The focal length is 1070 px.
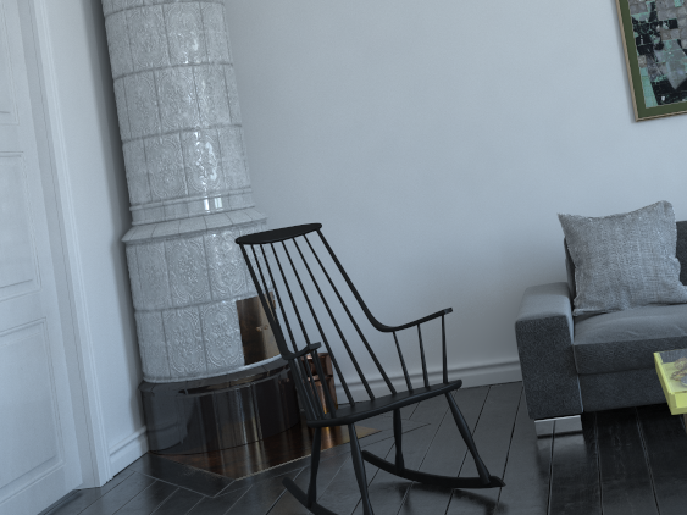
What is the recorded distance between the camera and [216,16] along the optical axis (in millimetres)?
5321

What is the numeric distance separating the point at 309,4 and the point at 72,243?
1.77 metres

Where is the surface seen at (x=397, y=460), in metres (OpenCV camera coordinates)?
(0.21, 0.76, 4.19)

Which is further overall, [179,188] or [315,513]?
[179,188]

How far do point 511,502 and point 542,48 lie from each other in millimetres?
2554

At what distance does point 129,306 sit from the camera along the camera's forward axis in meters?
5.50

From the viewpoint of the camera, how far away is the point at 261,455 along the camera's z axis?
4.98 m

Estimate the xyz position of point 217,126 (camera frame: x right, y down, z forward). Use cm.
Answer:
(-61, -64, 528)

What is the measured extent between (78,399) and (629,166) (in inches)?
112

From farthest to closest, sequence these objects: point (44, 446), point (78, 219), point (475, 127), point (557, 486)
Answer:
point (475, 127), point (78, 219), point (44, 446), point (557, 486)

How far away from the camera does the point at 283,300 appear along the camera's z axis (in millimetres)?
5819

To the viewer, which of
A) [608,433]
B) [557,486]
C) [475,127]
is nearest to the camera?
[557,486]

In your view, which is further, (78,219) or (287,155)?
(287,155)

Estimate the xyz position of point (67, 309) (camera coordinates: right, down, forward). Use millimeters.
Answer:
(-1206, 216, 4911)

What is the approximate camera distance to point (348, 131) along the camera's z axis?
565 centimetres

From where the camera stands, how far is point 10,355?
4.50m

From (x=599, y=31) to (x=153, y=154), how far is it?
7.59ft

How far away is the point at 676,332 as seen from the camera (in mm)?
4292

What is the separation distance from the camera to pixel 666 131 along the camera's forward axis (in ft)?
17.4

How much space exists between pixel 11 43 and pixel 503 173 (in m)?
2.45

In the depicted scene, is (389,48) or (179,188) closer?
(179,188)

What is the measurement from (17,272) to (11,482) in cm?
82

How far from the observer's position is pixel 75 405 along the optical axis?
4.95 metres
